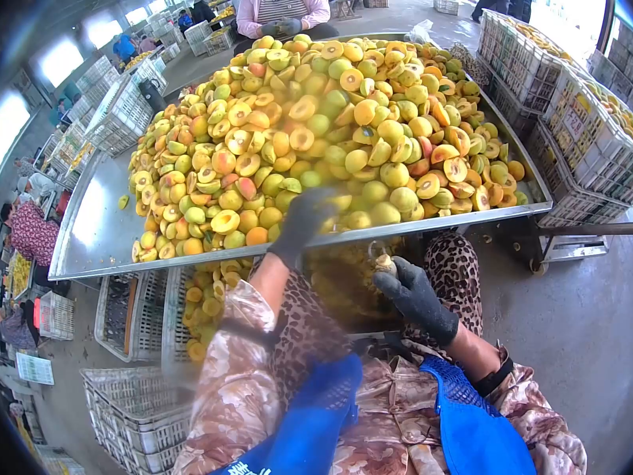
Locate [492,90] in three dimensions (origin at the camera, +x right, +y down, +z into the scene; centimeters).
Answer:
(79.8, -68.8, 74.2)

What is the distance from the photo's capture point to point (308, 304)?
49.7 centimetres

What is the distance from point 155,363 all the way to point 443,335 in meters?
1.054

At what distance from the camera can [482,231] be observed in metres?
0.880

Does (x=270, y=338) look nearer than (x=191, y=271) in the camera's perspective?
Yes

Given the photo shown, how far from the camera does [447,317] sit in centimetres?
29.4

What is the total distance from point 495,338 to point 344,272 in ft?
2.219

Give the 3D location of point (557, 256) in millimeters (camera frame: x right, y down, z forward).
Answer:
(973, 75, 616)

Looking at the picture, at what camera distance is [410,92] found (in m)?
0.505

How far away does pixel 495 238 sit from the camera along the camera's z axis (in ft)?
2.809

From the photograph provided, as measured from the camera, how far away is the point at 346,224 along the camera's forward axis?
1.692 ft

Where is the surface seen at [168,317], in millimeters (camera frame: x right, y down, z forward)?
(-505, 266, 683)

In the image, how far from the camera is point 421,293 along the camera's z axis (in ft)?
1.016

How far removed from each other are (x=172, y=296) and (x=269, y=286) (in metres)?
0.574

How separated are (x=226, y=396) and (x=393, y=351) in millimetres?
295

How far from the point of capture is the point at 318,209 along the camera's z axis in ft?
1.446

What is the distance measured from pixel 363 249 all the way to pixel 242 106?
556 millimetres

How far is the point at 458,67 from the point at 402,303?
0.941 metres

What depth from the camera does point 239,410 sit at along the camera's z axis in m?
0.201
